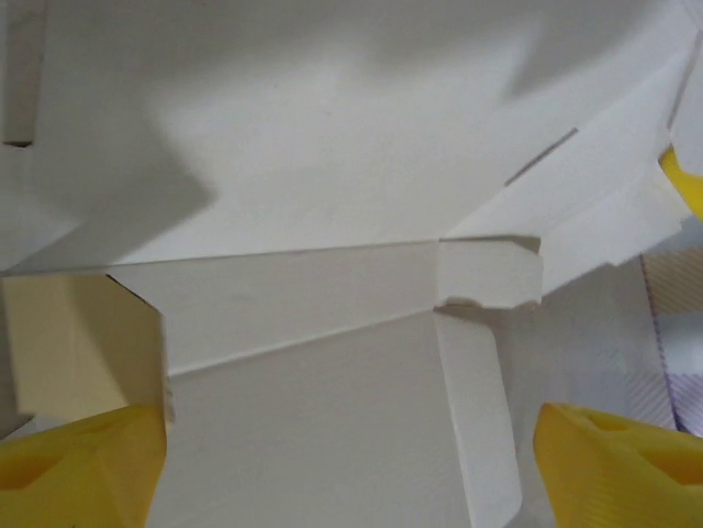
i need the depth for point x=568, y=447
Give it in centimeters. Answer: 8.1 centimetres.
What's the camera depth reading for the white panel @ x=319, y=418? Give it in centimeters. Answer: 18.5 centimetres.
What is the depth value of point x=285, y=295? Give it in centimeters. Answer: 18.5 centimetres.
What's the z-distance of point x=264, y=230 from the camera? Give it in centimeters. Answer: 17.2 centimetres.
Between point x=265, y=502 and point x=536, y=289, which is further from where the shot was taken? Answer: Point x=536, y=289.
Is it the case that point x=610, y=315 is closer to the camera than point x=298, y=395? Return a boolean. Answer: False
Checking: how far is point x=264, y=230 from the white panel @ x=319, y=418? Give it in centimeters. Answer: 8.3 centimetres.
